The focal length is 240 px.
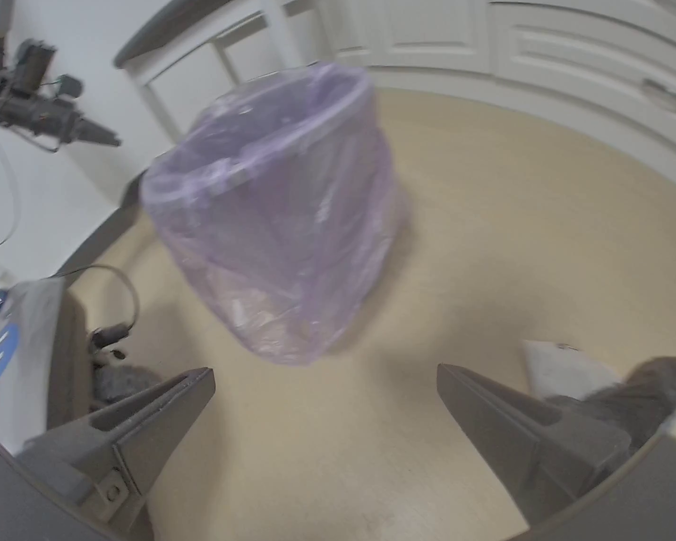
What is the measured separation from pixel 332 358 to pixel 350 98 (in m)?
0.27

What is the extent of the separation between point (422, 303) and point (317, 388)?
16.4 cm

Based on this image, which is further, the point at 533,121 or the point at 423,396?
the point at 533,121

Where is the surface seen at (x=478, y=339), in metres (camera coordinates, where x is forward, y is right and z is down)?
(0.257, 0.160, 0.080)

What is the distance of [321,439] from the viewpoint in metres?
0.24

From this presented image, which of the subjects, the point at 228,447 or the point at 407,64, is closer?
the point at 228,447

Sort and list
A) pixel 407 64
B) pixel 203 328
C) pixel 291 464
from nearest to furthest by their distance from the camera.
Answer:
pixel 291 464
pixel 203 328
pixel 407 64

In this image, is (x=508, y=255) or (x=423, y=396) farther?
(x=508, y=255)

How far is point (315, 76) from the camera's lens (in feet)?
0.69

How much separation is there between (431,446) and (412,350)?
105 millimetres

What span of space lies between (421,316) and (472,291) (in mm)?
73

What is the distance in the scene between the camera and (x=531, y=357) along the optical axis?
8.25 inches

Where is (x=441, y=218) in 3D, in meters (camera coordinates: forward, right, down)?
(0.367, 0.165, -0.080)

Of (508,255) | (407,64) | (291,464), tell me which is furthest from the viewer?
(407,64)

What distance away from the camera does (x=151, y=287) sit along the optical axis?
0.48m

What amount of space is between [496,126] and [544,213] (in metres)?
0.29

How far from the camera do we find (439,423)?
8.75 inches

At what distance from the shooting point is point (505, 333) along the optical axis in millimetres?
249

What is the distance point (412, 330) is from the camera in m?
0.29

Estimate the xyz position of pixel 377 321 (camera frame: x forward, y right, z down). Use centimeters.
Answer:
(30.8, 5.0, 6.4)

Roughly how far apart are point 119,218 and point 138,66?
0.73 metres

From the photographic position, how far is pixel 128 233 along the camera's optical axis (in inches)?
28.71

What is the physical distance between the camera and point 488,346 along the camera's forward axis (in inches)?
9.80
